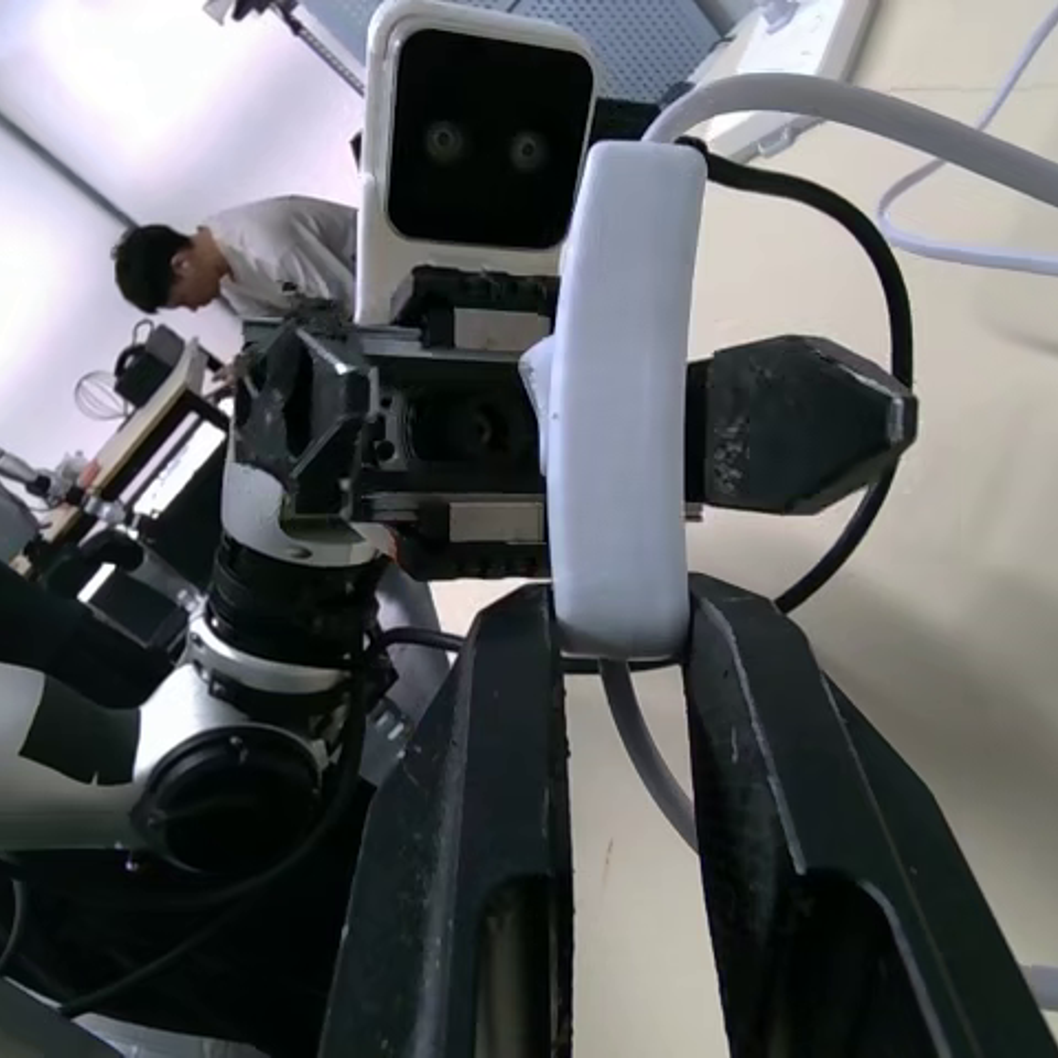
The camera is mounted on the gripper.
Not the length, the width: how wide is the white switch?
0.5in
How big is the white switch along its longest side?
2.1in
